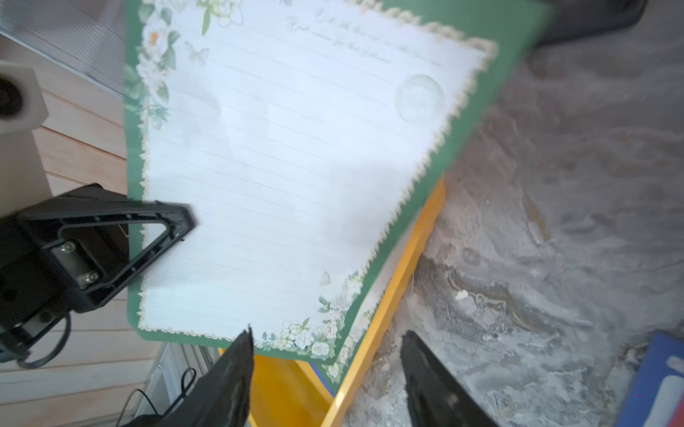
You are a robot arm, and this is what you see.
Now find how far the spot at pixel (389, 336) is from the spot at pixel (310, 83). Measure in centimetres. -> Around 25.4 centimeters.
Is the spot at pixel (310, 83) less than 7 centimeters out from the lens? -> No.
Give the depth of the spot at pixel (130, 289) relative to the camera. Measure in centimetres. -> Around 16.9 centimeters.
Which lies at a shorter distance from the camera: the spot at pixel (600, 190) or the spot at pixel (443, 28)? -> The spot at pixel (443, 28).
Give the range difference of the spot at pixel (389, 336) relative to the spot at pixel (184, 212). Measure in centimetres. -> Around 12.3 centimeters.
Please tell me the depth of the spot at pixel (372, 268) as seen from the camera. Measure in centimetres. -> Around 18.4 centimeters.
